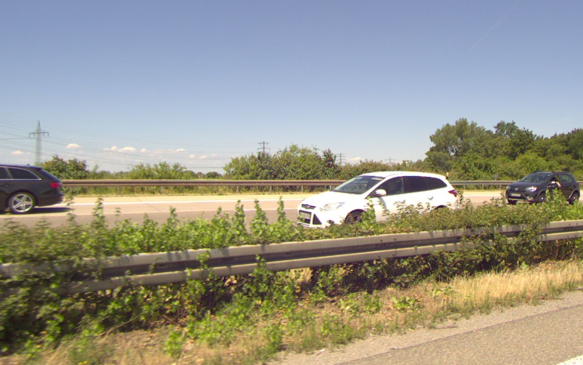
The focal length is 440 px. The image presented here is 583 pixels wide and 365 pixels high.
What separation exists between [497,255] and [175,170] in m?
20.9

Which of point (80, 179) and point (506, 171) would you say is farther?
point (506, 171)

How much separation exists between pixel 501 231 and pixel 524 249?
781mm

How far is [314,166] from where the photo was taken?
2863cm

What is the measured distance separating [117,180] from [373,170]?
2067 cm

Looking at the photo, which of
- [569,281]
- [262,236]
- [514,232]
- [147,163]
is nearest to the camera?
[262,236]

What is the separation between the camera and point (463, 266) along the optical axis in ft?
19.9

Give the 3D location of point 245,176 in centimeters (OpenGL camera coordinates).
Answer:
(-248, 31, -2417)

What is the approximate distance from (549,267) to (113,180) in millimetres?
12925

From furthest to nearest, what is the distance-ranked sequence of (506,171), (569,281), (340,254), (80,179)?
(506,171) > (80,179) > (569,281) > (340,254)

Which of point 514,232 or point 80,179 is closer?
point 514,232

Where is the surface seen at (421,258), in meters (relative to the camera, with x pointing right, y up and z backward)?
(1.76, -0.98, -5.89)

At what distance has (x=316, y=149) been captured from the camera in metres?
30.2

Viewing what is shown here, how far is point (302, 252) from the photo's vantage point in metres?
4.92

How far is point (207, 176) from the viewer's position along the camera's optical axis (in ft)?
87.0

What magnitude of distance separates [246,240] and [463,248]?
10.5ft

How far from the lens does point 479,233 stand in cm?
631

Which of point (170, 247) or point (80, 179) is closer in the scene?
point (170, 247)

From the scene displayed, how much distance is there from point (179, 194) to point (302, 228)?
647 inches

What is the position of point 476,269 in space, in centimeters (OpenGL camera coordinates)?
(262, -118, -612)

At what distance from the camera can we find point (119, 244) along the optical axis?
4.10m

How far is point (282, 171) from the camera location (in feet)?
91.3

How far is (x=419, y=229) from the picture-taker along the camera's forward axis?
567cm
